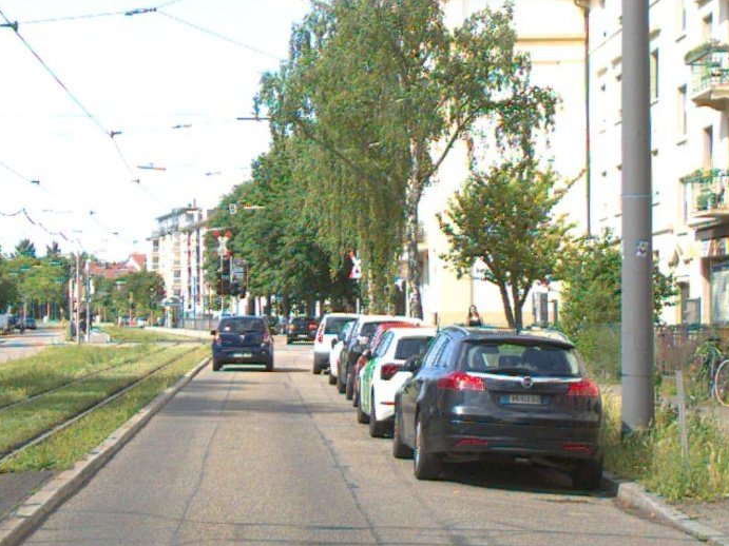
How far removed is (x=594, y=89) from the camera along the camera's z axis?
68609 mm

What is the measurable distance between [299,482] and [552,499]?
2.31 meters

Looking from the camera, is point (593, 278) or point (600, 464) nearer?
point (600, 464)

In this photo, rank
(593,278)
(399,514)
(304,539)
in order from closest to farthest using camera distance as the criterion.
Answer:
(304,539) < (399,514) < (593,278)

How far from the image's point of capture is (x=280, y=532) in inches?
472

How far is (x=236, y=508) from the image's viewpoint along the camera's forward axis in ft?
43.7

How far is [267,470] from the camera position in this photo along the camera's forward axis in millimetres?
16613

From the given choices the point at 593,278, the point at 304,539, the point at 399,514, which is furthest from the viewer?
the point at 593,278

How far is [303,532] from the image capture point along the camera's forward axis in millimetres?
12045

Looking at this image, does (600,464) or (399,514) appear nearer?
(399,514)

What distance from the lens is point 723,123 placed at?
50.0 meters

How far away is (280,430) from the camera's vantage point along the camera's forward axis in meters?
22.1

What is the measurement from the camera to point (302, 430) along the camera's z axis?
22.3m

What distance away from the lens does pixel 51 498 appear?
13.3 m

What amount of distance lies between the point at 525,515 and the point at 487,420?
252cm

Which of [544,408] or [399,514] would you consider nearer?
[399,514]

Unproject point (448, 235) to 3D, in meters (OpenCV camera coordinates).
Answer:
(3.39, -1.42, 69.20)

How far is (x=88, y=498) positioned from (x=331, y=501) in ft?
6.66

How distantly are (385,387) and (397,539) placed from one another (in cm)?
1094

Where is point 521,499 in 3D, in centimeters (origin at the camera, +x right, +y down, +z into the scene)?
(136, 188, 1493)

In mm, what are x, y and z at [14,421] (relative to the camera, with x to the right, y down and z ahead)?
(-4637, 1875, 22298)

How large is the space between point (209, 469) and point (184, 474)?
0.50 m

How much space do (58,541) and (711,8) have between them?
43090 mm
